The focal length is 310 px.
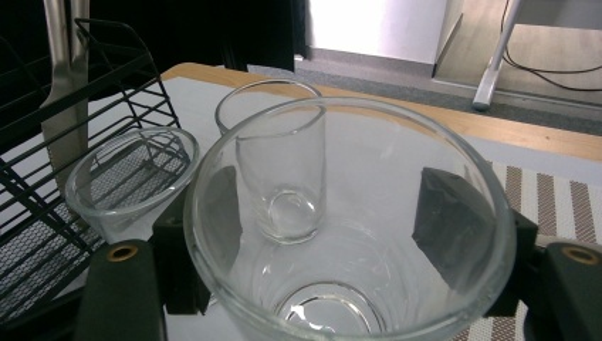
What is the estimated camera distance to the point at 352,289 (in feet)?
0.502

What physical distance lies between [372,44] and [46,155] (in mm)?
1668

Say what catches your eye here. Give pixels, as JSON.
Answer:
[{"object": "glass", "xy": [355, 118]}]

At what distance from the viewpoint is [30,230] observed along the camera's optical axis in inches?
9.39

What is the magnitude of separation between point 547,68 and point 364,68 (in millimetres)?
921

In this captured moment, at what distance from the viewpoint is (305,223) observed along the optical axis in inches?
5.79

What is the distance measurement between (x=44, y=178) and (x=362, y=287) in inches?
7.27

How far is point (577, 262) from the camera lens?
0.061 meters

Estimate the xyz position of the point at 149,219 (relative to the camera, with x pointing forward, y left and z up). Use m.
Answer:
(0.131, 0.064, -0.021)

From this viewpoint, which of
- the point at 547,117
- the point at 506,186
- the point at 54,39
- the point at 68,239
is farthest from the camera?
the point at 547,117

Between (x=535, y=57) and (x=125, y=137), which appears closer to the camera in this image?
(x=125, y=137)

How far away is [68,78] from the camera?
0.223m

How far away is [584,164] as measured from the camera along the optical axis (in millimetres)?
265

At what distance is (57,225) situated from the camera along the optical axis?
0.187 metres

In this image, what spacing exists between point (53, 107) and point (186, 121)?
8.31 inches

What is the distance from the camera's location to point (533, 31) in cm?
186.2

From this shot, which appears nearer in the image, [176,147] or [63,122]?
[176,147]

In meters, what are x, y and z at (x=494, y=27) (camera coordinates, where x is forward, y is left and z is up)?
(1.967, -1.254, 0.913)
